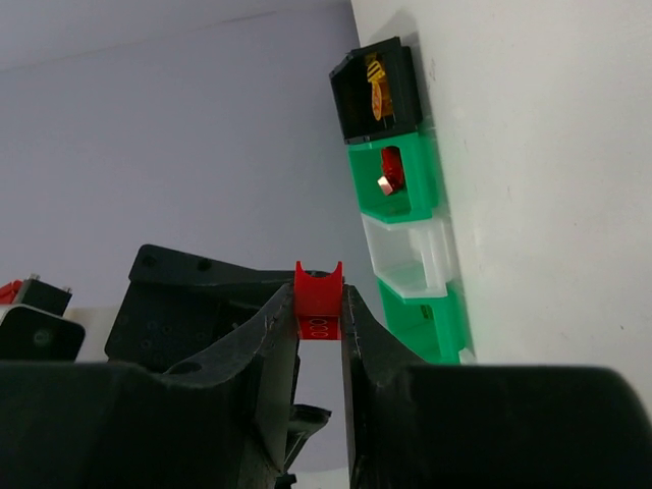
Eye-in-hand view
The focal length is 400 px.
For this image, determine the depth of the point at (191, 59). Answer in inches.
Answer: 27.4 in
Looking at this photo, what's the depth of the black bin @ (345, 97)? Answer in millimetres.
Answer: 665 mm
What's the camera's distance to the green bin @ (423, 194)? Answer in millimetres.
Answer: 551 mm
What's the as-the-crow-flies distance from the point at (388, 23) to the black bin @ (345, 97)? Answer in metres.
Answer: 0.133 m
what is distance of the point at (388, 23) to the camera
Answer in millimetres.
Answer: 570 mm
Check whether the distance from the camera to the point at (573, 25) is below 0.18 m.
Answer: no
